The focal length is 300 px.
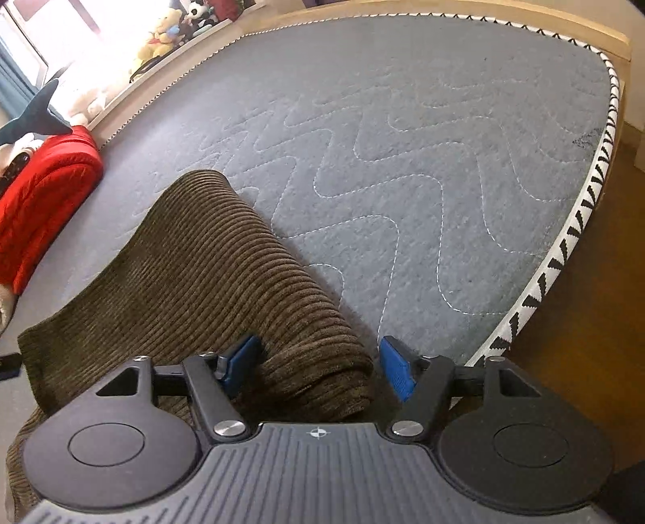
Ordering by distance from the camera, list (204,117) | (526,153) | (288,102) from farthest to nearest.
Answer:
1. (204,117)
2. (288,102)
3. (526,153)

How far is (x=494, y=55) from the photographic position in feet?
1.039

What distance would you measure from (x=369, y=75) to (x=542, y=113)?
0.886ft

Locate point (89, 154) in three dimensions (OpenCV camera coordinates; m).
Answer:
(-0.709, -0.373, 0.708)

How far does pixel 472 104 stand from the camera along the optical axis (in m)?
0.276

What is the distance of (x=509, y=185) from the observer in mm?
209

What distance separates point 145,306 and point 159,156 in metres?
0.535

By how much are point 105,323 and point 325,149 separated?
0.955 feet

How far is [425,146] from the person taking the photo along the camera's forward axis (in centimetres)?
26.6

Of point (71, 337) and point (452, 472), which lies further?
point (71, 337)

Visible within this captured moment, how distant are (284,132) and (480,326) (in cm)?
35.7

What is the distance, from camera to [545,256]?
0.550ft

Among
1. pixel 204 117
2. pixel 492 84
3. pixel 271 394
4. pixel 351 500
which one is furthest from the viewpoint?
pixel 204 117

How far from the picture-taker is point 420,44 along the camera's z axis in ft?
1.333

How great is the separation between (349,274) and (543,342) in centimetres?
14.7

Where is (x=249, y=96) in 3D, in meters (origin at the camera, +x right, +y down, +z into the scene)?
(-0.137, -0.372, 0.551)

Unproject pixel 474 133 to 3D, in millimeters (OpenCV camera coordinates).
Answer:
(161, -141, 252)

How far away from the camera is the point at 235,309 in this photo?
16.7 cm

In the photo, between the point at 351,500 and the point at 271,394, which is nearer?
the point at 351,500

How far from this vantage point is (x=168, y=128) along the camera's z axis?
695 mm

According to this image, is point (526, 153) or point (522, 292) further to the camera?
point (526, 153)

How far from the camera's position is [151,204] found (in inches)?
18.15

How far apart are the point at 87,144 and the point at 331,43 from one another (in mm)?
854
